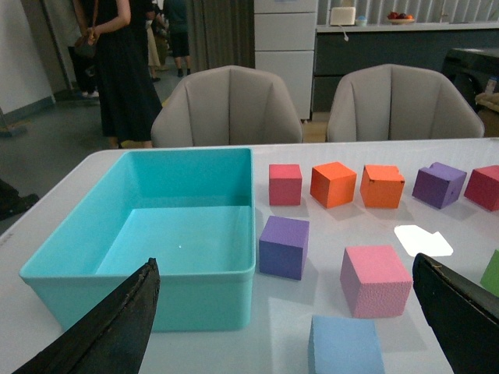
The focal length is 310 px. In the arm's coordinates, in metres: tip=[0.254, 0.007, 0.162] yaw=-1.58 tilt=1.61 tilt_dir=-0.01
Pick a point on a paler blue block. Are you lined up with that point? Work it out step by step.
Paler blue block: pixel (342, 344)
Going straight down, the gripper lands: below the image
Gap right in the image ≈ 0.080 m
Gap up in the image ≈ 0.102 m
Image right, in the arm's axes = (cos(yaw), sin(yaw)) = (cos(-1.58), sin(-1.58)) = (-0.009, -1.000)
Image up, in the arm's axes = (-sin(yaw), cos(yaw)) = (1.000, -0.009)
Move = gap right · image right + gap up · image up = 0.080 · (-0.009, -1.000) + 0.102 · (1.000, -0.009) = (0.101, -0.081) m
Target = tip + move = (0.254, 0.007) + (0.101, -0.081) = (0.355, -0.074) m
Length of the move = √(0.101² + (-0.081)²) = 0.129 m
Lined up (within 0.02 m)? 0.129 ≥ 0.02, so no
